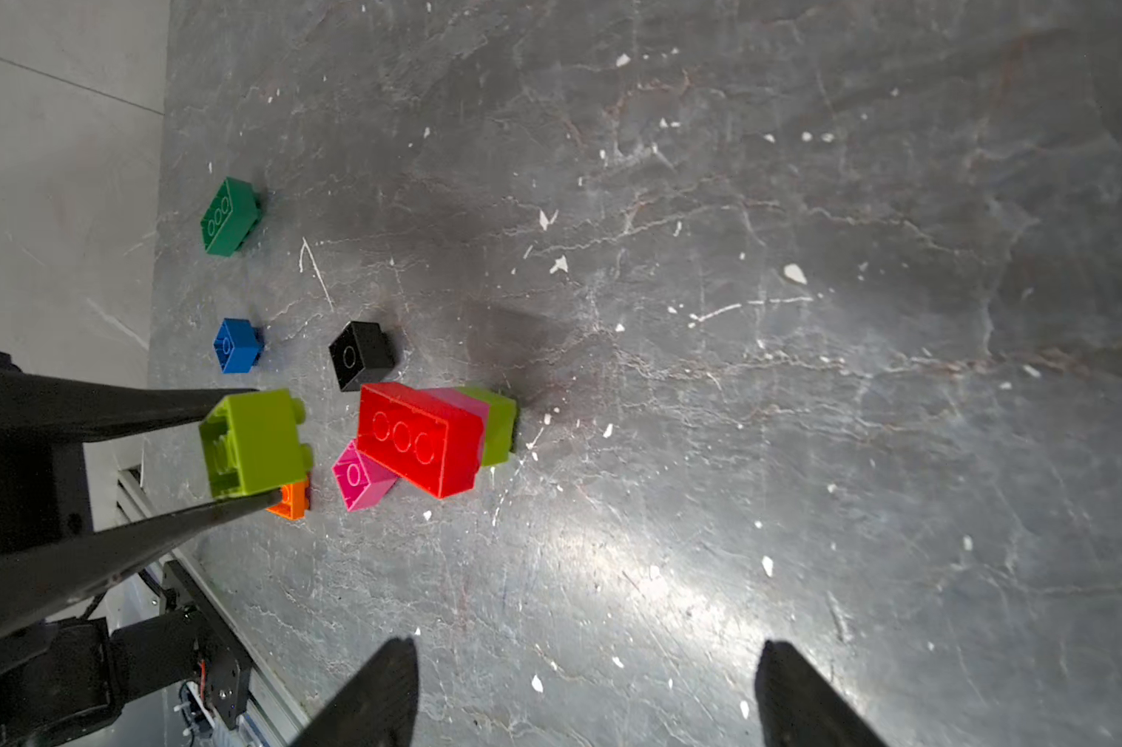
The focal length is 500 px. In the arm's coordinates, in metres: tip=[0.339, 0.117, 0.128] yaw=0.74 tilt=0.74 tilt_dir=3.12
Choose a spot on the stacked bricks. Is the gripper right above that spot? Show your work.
Stacked bricks: at (419, 439)
Going straight down, the gripper lands at: (766, 524)
Error right in the picture ≈ -0.134 m
Error up in the picture ≈ 0.027 m
Picture right, in the arm's axes = (cos(yaw), sin(yaw)) = (cos(0.74), sin(0.74)) = (0.738, 0.674)
Picture up, in the arm's axes = (-sin(yaw), cos(yaw)) = (-0.674, 0.738)
Move = error right * picture right + error up * picture up = -0.134 * (0.738, 0.674) + 0.027 * (-0.674, 0.738) = (-0.117, -0.070) m
Goal = tip + move = (0.339, 0.117) + (-0.117, -0.070) = (0.222, 0.047) m
Distance to move = sqrt((-0.117)^2 + (-0.070)^2) = 0.136 m
Lined up (within 0.02 m)? 0.136 >= 0.02, so no
